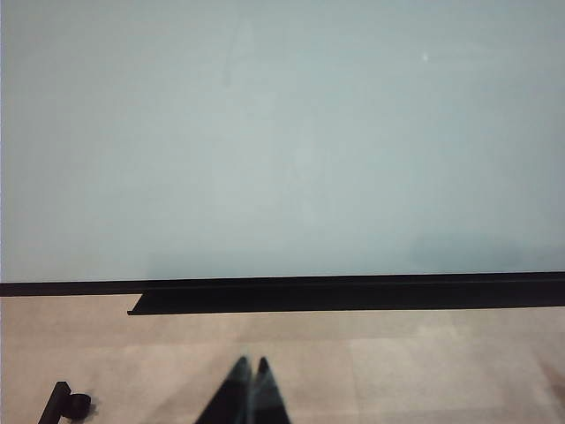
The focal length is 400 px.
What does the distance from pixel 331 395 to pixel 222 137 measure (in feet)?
0.789

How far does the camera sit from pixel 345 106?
35.2 centimetres

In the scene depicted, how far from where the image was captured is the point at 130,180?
39.2 cm

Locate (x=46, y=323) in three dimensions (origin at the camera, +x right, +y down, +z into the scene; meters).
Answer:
(-0.243, 0.110, 0.402)

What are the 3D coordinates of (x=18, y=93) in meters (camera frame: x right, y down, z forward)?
(-0.237, -0.105, 0.351)

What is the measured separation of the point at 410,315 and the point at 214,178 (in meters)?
0.233

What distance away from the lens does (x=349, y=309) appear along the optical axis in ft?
1.319

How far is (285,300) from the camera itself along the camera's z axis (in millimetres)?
417

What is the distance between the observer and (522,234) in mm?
421

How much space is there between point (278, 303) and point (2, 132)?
0.306m

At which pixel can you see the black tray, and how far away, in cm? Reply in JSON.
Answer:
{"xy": [335, 295], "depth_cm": 42.2}

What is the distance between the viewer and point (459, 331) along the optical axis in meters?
0.374

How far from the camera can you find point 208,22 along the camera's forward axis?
32.1 cm

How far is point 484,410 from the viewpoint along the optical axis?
0.307m

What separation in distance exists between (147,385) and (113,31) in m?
0.293
